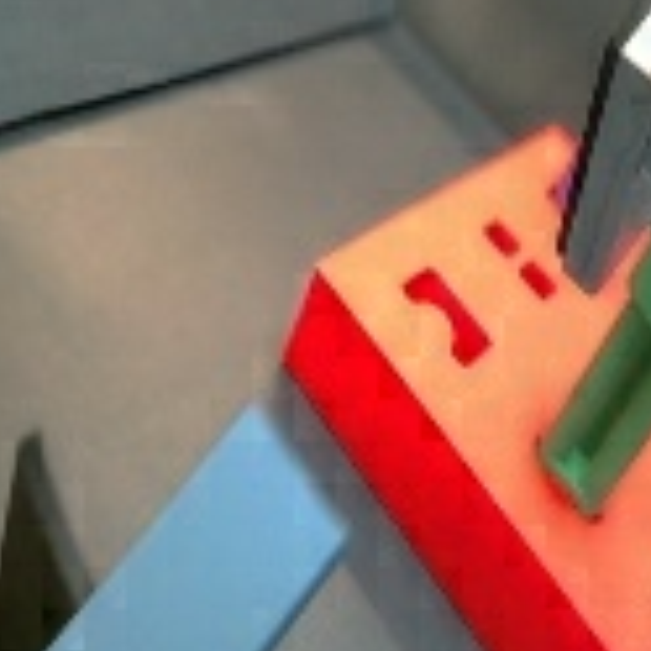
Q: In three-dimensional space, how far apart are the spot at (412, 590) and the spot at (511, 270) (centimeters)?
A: 13.3 centimeters
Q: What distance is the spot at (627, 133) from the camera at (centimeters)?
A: I'd say 11.1 centimeters.
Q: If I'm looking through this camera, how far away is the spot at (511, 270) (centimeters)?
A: 41.6 centimeters or so.
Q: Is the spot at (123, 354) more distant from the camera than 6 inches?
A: Yes.
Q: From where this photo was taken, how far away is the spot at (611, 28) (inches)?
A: 21.0 inches from the camera.
